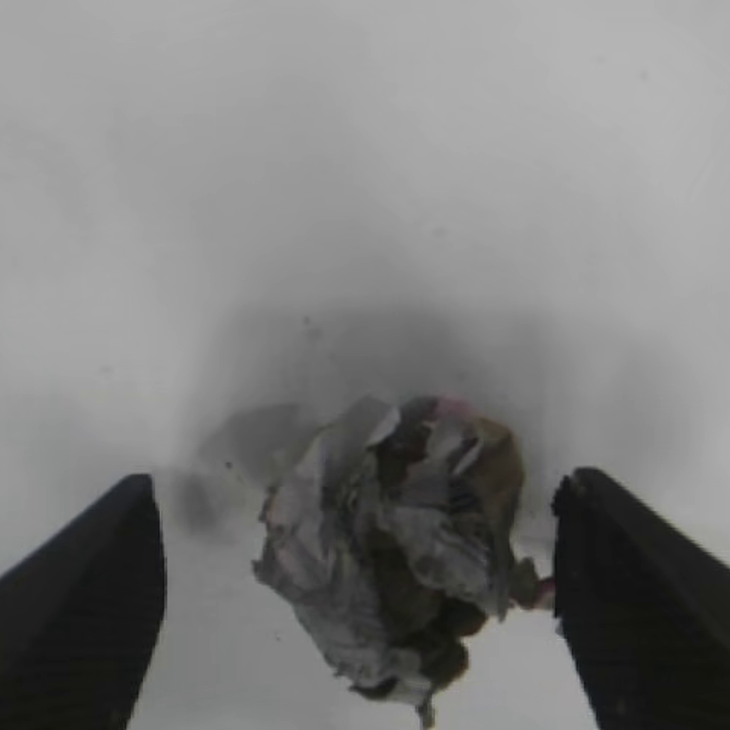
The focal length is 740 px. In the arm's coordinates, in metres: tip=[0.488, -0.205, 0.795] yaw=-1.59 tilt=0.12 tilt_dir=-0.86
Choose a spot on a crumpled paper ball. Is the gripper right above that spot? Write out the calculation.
Crumpled paper ball: at (394, 555)
Spot straight below the gripper: (357, 492)
Error right in the picture ~ 0.005 m
Error up in the picture ~ -0.008 m
Picture right, in the arm's axes = (cos(yaw), sin(yaw)) = (cos(-1.59), sin(-1.59)) = (-0.019, -1.000)
Picture up, in the arm's axes = (-sin(yaw), cos(yaw)) = (1.000, -0.019)
Move = error right * picture right + error up * picture up = 0.005 * (-0.019, -1.000) + (-0.008) * (1.000, -0.019) = (-0.008, -0.005) m
Target = tip + move = (0.488, -0.205) + (-0.008, -0.005) = (0.480, -0.210) m
Length of the move = sqrt((-0.008)**2 + (-0.005)**2) = 0.009 m
Lined up (within 0.02 m)? 0.009 < 0.02, so yes
